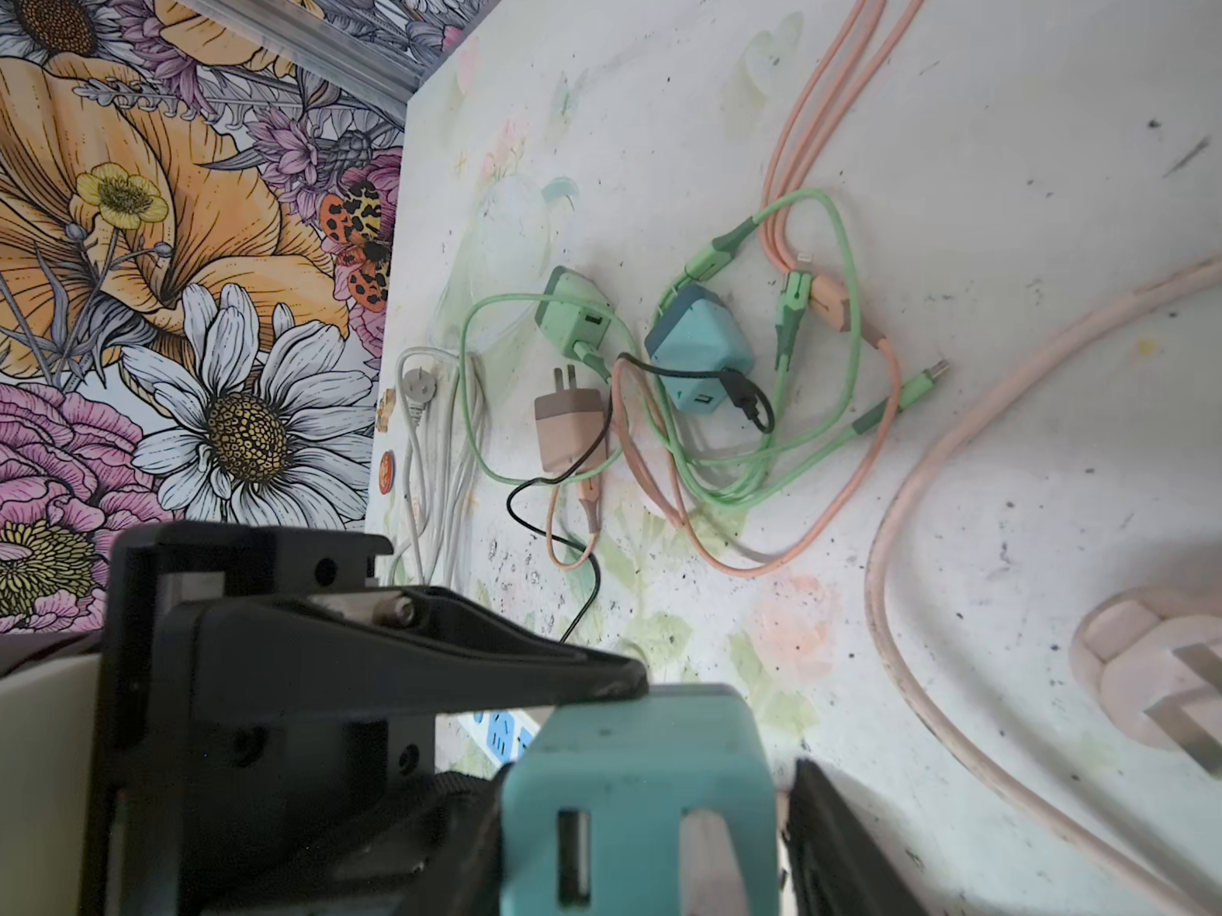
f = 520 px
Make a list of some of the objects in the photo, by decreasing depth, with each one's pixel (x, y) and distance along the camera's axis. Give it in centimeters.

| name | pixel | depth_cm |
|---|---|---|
| white power cord | [440, 469] | 51.9 |
| green charger adapter | [576, 326] | 32.5 |
| black cable | [743, 392] | 23.8 |

